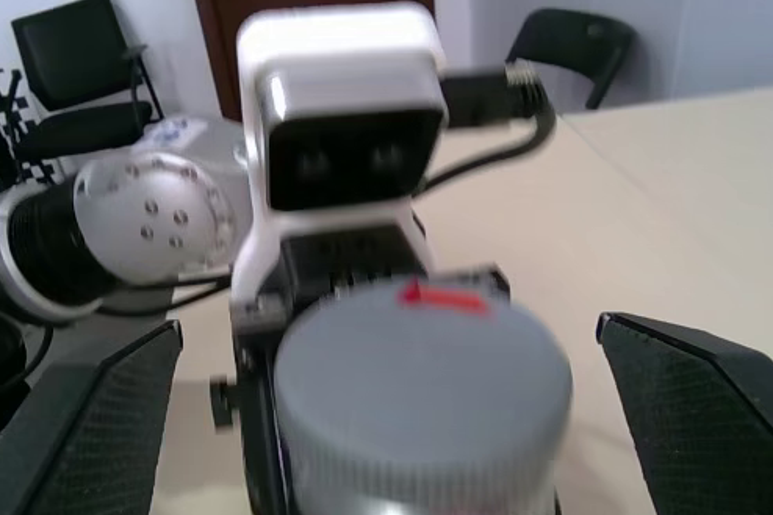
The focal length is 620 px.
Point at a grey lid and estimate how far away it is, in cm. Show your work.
Pixel: (410, 403)
Opposite edges: (276, 372), (566, 413)
Size in pixels = √((566 - 276)² + (413 - 372)²) = 293 px
Actual size ≈ 4.5 cm
Distance = focal length × actual size / size in pixels = 620 × 4.5 / 293 = 9.5 cm
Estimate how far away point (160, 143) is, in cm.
23.5
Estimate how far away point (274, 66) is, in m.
0.128
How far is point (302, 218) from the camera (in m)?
0.166
